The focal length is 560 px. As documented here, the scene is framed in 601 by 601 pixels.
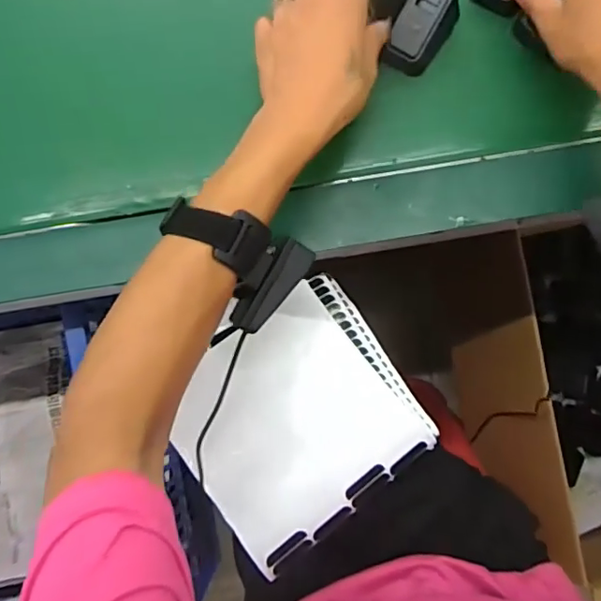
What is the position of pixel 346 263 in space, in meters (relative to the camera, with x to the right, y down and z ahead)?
(0.100, -0.080, 1.203)

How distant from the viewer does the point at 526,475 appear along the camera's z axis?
76.0 cm

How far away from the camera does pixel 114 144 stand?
2.30 meters

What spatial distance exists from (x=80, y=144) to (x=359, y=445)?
7.142ft

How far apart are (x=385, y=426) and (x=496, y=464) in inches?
17.26

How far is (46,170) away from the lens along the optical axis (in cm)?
220.6

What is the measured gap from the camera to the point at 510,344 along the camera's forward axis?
772 mm

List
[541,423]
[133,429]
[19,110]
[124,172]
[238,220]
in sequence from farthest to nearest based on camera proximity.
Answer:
1. [124,172]
2. [19,110]
3. [541,423]
4. [238,220]
5. [133,429]

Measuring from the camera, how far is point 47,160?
2.19 m

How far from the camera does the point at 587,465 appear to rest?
89.9 centimetres

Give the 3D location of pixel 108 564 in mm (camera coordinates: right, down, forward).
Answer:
(-88, 121, 255)

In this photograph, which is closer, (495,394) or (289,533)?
(289,533)

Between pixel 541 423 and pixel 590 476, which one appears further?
pixel 590 476

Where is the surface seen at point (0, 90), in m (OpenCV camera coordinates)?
(-1.036, -0.726, 1.922)

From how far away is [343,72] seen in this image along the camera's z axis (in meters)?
0.37

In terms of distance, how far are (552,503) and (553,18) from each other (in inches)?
23.33

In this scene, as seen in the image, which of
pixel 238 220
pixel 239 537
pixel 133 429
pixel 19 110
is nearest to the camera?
pixel 133 429

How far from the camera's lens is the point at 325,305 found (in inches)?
18.82

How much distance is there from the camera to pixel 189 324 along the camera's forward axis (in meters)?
0.31

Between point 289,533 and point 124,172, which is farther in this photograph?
point 124,172

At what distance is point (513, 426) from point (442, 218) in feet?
1.50

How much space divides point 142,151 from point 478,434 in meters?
2.02

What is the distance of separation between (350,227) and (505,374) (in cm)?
45.7
